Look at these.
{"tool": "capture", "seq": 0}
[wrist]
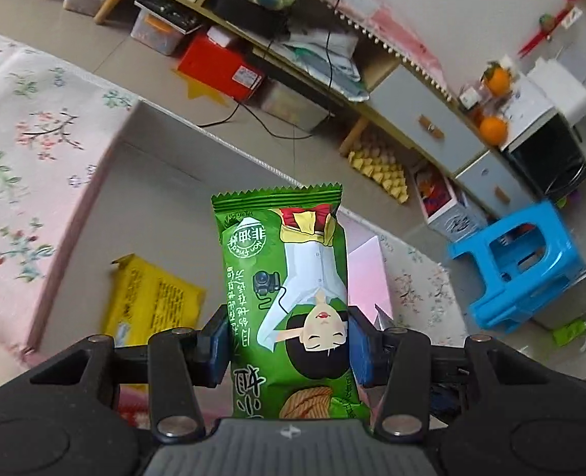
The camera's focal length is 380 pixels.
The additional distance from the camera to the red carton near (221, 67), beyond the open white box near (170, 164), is 0.66 m.
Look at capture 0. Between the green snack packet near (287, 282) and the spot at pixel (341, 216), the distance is 0.23 m.
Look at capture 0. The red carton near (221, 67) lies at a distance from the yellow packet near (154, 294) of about 0.91 m.
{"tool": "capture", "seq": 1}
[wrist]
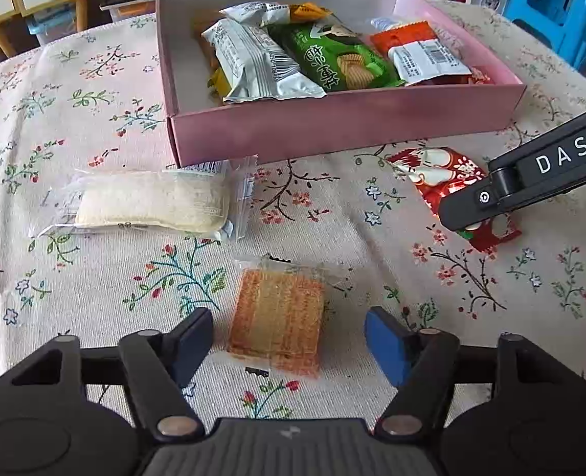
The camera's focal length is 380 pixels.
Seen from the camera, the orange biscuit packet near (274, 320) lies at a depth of 0.14 m.
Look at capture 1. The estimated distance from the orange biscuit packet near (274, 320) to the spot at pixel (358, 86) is 0.16 m.
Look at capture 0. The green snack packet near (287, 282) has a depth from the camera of 0.13 m.
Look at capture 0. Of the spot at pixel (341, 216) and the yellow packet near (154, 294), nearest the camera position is the yellow packet near (154, 294).
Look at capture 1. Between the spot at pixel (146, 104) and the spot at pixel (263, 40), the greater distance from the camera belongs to the spot at pixel (146, 104).
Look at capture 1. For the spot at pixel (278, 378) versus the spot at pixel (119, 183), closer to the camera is the spot at pixel (278, 378).
